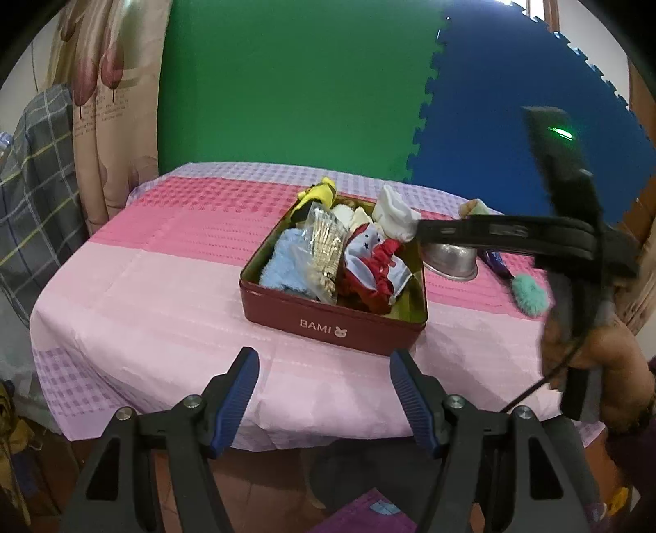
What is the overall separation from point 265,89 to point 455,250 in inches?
22.92

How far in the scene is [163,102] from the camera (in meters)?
0.50

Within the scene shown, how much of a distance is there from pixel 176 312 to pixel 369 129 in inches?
23.13

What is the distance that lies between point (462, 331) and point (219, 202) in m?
0.45

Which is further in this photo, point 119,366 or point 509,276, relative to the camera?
point 509,276

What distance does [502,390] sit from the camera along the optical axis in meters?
0.21

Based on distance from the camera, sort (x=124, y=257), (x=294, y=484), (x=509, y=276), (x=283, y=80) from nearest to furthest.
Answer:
(x=124, y=257) → (x=509, y=276) → (x=283, y=80) → (x=294, y=484)

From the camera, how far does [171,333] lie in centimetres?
22.2

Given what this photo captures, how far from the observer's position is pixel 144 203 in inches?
16.36

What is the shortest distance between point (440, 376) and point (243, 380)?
0.678ft

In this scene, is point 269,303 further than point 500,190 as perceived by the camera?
No

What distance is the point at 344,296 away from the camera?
280 mm

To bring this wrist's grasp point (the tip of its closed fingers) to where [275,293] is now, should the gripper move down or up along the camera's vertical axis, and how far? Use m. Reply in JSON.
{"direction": "up", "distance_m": 0.025}

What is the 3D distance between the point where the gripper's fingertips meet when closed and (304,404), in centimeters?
9.3

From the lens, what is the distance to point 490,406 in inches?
7.68

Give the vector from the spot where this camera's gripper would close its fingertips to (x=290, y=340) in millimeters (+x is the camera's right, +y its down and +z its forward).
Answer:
(-32, 22, 108)

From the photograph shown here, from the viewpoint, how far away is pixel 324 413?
0.19m

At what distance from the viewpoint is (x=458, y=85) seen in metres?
0.42

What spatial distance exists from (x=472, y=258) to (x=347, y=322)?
26.0 centimetres

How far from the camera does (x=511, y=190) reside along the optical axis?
0.57 m

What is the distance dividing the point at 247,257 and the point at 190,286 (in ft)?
0.28

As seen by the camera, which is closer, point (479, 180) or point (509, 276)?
point (509, 276)

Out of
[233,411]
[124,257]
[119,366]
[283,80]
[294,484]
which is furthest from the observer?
[294,484]

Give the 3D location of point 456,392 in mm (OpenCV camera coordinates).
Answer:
(132, 110, 207)

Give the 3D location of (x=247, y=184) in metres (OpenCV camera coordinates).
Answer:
(-0.166, -0.212, 0.504)

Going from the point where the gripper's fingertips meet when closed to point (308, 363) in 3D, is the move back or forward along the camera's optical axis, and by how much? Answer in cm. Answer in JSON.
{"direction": "forward", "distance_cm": 9.2}

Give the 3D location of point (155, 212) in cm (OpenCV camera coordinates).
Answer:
(-32.4, -13.5, 39.5)
